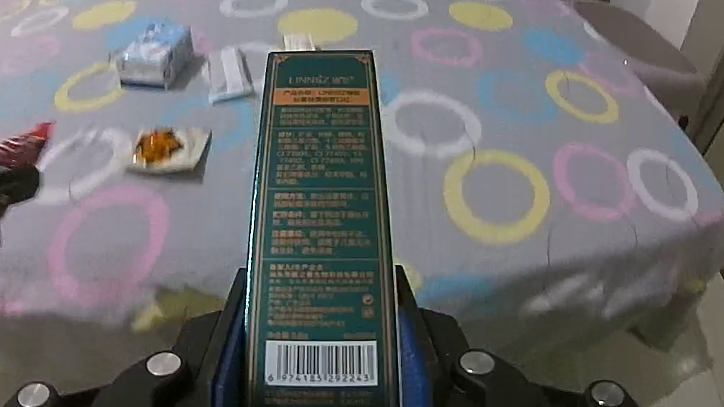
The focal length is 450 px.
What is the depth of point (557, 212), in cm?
35.1
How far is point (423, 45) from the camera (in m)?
0.557
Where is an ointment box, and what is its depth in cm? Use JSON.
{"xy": [320, 382], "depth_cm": 8.7}
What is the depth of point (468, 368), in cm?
7.3
